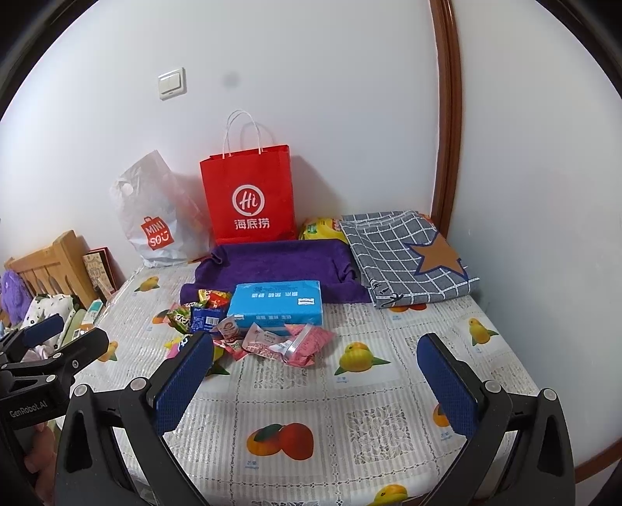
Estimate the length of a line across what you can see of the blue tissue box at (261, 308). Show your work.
Physical size ≈ 15.2 cm
Endpoints: (228, 310), (321, 306)
Size in the image = √((321 − 228)² + (310 − 306)²) = 93 px
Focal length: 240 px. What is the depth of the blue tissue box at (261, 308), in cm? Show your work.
Depth = focal length × physical size / size in the image = 240 × 15.2 / 93 = 39.2 cm
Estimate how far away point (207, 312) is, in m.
0.360
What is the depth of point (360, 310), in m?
0.443
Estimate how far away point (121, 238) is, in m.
0.689
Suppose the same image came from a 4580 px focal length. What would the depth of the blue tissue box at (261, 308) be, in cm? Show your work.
Depth = focal length × physical size / size in the image = 4580 × 15.2 / 93 = 748.6 cm
